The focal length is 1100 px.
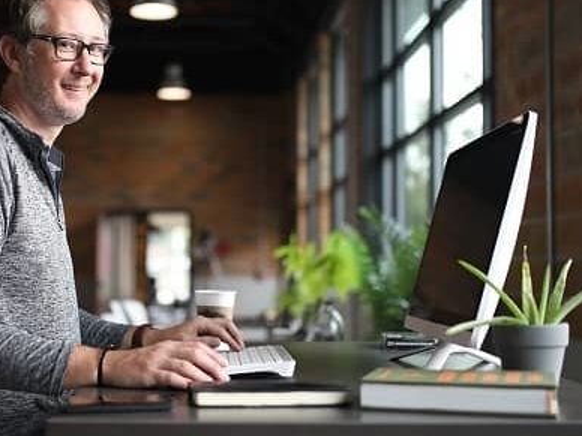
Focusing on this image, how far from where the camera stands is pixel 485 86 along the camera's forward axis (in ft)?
15.1

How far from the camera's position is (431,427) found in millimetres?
1407

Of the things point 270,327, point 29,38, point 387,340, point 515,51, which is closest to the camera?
point 29,38

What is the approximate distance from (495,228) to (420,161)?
15.3 feet

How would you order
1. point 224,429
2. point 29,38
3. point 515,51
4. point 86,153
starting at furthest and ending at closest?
1. point 86,153
2. point 515,51
3. point 29,38
4. point 224,429

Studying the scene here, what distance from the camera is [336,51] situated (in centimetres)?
1057

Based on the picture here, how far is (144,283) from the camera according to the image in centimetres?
1457

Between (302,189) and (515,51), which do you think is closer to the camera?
(515,51)

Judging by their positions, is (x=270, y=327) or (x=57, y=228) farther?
(x=270, y=327)

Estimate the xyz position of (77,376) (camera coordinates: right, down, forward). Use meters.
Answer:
(-0.33, 0.24, 1.67)

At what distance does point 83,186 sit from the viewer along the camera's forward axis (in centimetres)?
1515

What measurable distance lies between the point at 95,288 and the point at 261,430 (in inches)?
541

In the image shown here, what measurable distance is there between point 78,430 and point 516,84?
293 cm

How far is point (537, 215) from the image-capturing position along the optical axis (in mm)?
3741

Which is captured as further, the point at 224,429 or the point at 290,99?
the point at 290,99

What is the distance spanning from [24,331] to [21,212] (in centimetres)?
21

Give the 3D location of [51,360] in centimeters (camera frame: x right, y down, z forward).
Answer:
(-36, 22, 165)

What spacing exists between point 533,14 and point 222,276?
1179cm

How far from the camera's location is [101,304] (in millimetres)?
14380

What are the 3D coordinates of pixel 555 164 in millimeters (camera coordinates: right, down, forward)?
(834, -171, 3529)

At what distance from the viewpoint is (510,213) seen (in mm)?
1748

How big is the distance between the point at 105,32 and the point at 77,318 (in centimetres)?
53

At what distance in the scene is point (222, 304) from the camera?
7.18 ft
